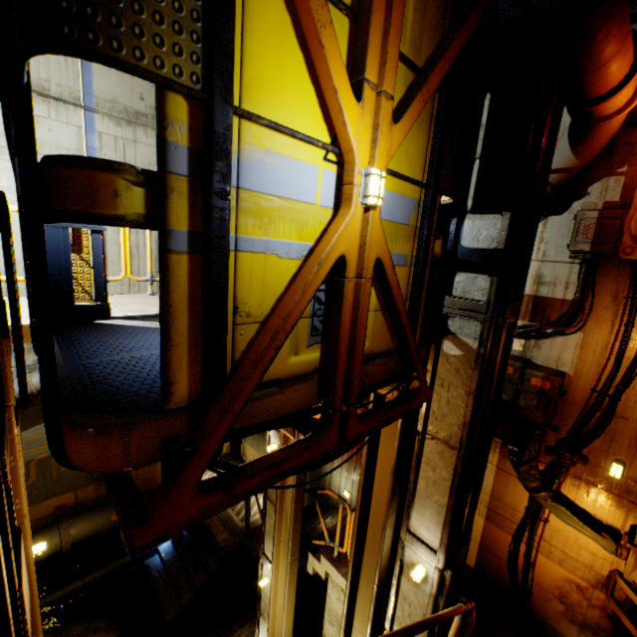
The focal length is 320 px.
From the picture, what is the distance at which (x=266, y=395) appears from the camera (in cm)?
182

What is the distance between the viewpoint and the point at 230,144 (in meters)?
1.33

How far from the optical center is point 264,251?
1617 millimetres

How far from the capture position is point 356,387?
2.13 metres

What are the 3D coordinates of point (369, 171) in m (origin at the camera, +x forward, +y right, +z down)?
(1.73, 0.28, -0.80)

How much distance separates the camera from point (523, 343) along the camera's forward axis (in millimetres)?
5219

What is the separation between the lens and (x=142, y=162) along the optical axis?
8.93m

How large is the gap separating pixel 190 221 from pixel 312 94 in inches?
36.6

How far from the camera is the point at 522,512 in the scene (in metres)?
5.43

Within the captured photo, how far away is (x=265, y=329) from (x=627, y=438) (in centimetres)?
554

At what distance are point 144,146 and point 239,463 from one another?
1113cm

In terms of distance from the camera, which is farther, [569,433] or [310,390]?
[569,433]

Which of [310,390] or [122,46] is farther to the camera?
[310,390]

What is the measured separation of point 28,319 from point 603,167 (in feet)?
25.0

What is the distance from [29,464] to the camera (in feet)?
28.2

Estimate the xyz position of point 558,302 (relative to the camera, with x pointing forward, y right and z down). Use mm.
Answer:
(4828, 3644, -249)

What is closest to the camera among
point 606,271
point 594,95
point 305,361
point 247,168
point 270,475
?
point 247,168

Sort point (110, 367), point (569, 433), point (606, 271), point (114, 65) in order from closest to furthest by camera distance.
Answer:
point (114, 65), point (110, 367), point (606, 271), point (569, 433)

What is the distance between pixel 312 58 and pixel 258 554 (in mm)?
10337

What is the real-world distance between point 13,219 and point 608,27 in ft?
34.6

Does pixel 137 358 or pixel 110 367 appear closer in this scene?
pixel 110 367

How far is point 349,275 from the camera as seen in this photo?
186 centimetres

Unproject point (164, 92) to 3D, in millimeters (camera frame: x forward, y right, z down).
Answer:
(1188, -573, -844)
